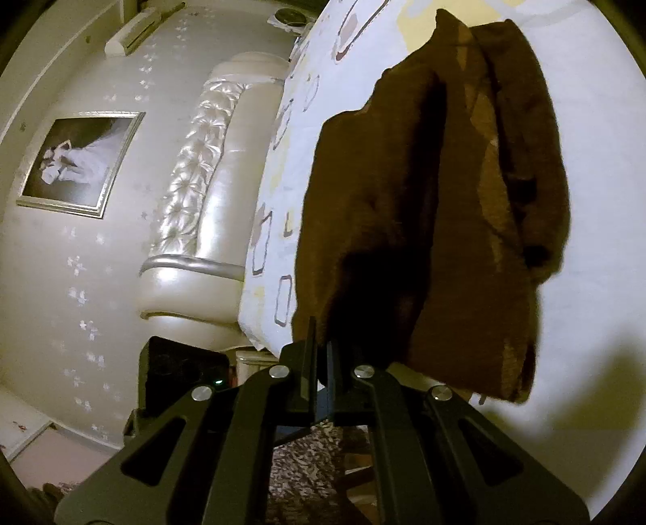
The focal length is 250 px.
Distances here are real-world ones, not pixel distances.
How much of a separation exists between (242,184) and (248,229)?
0.232 m

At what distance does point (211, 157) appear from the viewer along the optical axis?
3.711ft

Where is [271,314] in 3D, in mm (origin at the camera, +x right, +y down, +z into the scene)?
(-112, 116, 525)

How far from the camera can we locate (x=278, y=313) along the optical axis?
46.4 centimetres

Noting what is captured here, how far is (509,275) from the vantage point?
7.6cm

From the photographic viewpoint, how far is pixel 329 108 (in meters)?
0.377

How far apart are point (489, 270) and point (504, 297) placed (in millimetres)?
13

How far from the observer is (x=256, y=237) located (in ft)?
3.052

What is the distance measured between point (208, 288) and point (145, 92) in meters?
1.663

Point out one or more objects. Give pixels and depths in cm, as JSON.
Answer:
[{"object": "brown garment", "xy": [424, 209], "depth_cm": 11.9}, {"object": "tufted headboard", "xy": [194, 169], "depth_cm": 111.8}]

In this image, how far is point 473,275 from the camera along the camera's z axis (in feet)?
0.297

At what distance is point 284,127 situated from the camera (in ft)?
2.809

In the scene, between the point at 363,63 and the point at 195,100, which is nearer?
the point at 363,63

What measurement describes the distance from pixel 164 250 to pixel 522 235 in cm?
126.2

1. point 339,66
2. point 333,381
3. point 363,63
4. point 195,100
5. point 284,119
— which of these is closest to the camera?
point 333,381

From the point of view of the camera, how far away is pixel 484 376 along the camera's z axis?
7.8cm

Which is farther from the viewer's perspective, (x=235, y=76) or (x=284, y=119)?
(x=235, y=76)

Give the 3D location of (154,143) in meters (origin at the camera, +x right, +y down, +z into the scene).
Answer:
(-1.114, -0.782, 1.228)
